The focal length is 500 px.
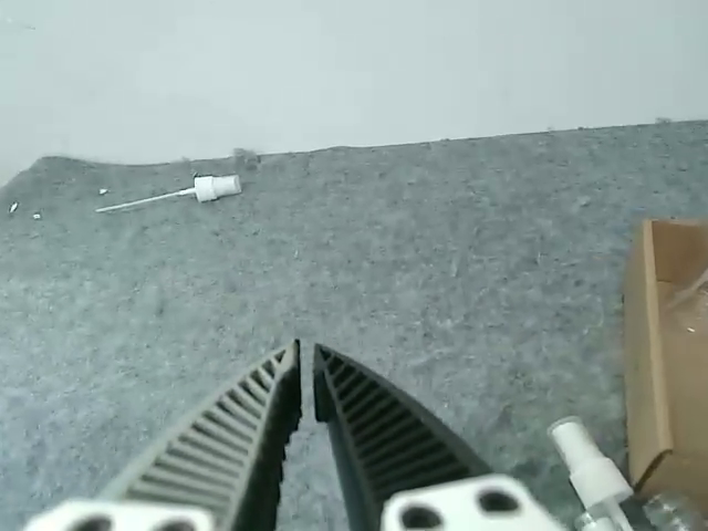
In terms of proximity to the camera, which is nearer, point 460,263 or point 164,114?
point 460,263

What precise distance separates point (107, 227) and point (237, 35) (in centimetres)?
20.7

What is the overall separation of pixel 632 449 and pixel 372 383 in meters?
0.19

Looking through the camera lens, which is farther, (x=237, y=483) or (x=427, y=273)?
(x=427, y=273)

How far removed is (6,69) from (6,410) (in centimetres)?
38.5

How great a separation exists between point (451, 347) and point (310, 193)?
204 mm

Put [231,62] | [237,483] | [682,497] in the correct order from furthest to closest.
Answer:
[231,62], [682,497], [237,483]

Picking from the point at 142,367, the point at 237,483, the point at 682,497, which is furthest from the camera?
the point at 142,367

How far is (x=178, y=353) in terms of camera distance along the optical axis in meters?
0.34

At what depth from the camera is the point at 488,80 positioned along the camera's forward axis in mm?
441

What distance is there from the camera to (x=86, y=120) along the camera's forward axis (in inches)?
21.54

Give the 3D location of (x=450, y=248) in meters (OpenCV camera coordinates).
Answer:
(0.069, -0.015, 0.350)

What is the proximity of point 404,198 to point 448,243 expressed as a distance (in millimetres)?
66

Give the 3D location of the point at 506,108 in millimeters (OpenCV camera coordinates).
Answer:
(140, -148, 459)

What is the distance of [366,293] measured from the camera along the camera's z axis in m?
0.34

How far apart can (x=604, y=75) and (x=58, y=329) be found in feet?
1.58

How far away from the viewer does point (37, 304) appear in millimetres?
398

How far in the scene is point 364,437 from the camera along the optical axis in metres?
0.10

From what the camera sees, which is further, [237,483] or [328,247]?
[328,247]

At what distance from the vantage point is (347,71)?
1.494ft

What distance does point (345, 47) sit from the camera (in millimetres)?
438

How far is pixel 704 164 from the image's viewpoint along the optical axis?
0.38 m

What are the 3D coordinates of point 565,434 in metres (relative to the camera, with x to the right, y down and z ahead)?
(0.102, 0.079, 0.241)
